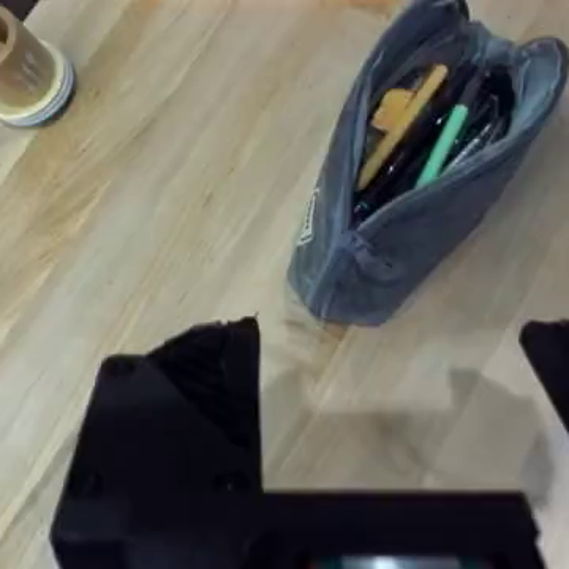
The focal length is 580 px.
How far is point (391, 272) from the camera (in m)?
0.36
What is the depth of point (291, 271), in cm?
40.8
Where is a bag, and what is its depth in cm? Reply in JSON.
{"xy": [394, 237], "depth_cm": 35.0}
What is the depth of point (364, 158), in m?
0.39
